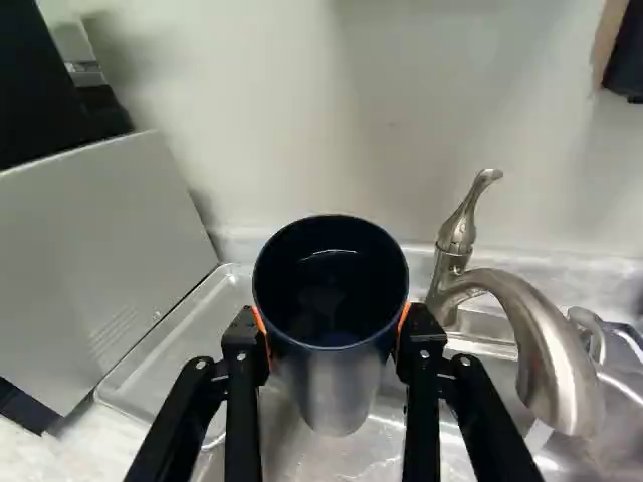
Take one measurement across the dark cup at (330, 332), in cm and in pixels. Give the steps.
Real span ≈ 13.3 cm
Edges: (330, 215), (330, 434)
Apparent span = 434 − 215 = 219 px
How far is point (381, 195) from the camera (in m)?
0.435
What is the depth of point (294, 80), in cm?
37.0
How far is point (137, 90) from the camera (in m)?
0.449
